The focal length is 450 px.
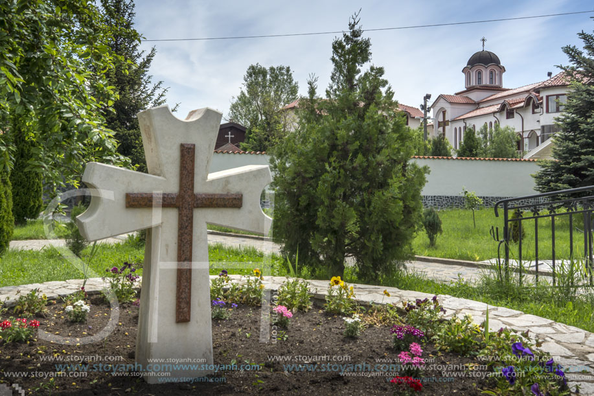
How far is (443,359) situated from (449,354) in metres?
0.11

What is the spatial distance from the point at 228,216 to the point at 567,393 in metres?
2.11

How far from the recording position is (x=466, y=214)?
1576cm

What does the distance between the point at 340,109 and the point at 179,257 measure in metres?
3.52

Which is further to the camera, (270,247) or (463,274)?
(463,274)

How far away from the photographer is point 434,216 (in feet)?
33.1

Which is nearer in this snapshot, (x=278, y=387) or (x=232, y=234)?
(x=278, y=387)

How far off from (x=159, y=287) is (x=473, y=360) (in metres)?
1.98

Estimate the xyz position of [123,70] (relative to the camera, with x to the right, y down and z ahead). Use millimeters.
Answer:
(-1736, -1276, 4543)

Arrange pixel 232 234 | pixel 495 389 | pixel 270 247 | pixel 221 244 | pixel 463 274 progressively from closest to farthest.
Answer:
pixel 495 389 → pixel 270 247 → pixel 463 274 → pixel 221 244 → pixel 232 234

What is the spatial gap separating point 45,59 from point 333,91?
11.3ft

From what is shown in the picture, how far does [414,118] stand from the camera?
48.3 meters

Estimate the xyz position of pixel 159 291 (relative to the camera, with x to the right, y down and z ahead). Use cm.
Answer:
(-80, 54, 264)

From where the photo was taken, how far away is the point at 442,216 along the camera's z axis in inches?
608

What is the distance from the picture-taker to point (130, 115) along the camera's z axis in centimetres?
1683

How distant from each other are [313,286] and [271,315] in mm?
883

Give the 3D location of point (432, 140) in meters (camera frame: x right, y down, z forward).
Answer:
(7.45, -3.14, 24.98)

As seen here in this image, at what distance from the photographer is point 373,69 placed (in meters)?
5.68

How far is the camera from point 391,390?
8.14ft

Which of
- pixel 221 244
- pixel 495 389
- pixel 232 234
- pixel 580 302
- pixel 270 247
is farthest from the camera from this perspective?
pixel 232 234

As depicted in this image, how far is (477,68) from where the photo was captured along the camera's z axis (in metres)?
49.1

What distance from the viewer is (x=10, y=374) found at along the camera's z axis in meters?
2.55

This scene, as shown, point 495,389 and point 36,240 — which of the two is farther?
point 36,240
